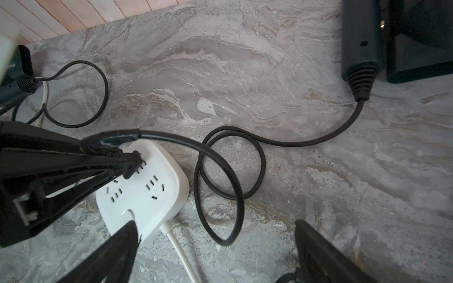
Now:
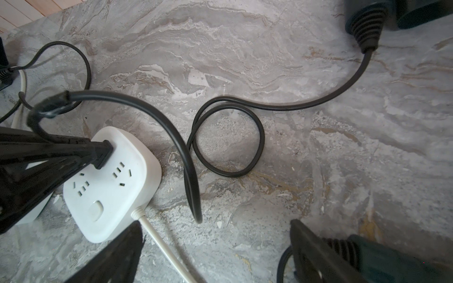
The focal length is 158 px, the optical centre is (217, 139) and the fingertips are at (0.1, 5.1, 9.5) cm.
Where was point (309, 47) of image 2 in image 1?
[309, 88]
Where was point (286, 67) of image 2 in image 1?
[287, 105]
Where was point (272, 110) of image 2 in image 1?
[272, 144]
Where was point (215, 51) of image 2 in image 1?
[223, 83]
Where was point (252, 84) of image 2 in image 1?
[256, 117]
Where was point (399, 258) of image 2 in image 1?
out of view
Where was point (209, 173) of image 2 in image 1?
[211, 197]
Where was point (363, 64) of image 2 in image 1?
[356, 112]
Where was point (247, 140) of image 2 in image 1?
[248, 170]
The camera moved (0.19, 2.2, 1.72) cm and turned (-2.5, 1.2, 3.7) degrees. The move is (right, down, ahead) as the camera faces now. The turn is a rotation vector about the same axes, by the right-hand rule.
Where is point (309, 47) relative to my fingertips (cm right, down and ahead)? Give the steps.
Match in image 1: (309, 88)
Lens distortion: small
Corrected for the turn = (309, 88) rotated by (2.5, -1.2, -3.7) degrees = (302, 75)
Disparity in y = 75 − 47 = 28 px
Pixels from centre = 75 − 139 = -64 px
Depth = (focal length × move down − pixels from centre × move ahead) ÷ disparity = (158 × 2.2 − (-64) × 1.72) ÷ 28 = (347.6 − (-110.08)) ÷ 28 = 457.68 ÷ 28 = 16.3 cm
Right of the camera ≈ 9.5 cm
Down from the camera ≈ -8.8 cm
Offset = (right, down, depth) − fingertips = (9.5, -8.8, 16.3) − (0.1, 5.1, 9.5) = (9.4, -13.9, 6.8) cm
If I closed now, would that point be between the fingertips? no
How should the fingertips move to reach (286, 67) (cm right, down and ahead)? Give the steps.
Match in image 1: (287, 105)
Lens distortion: small, but non-square pixels can throw off triangulation
Depth ≈ 17.6 cm
Right of the camera ≈ 7.7 cm
Down from the camera ≈ -7.5 cm
Offset = (right, down, depth) − fingertips = (7.7, -7.5, 17.6) − (0.1, 5.1, 9.5) = (7.6, -12.6, 8.1) cm
If I closed now, would that point be between the fingertips? no
